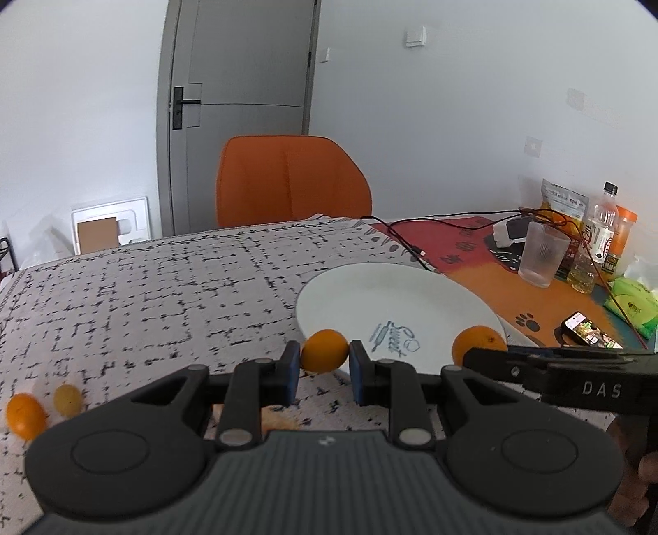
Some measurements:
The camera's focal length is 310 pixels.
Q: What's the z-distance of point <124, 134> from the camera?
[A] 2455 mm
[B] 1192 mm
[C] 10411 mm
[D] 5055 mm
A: B
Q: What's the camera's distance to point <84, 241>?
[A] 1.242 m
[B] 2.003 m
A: A
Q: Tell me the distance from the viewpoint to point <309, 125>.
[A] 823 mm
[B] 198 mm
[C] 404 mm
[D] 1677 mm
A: D
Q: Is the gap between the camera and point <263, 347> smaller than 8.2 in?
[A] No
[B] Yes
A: A
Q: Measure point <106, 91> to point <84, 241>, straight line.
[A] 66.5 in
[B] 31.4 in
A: B
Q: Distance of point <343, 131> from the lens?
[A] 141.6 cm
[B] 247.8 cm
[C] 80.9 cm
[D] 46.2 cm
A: A
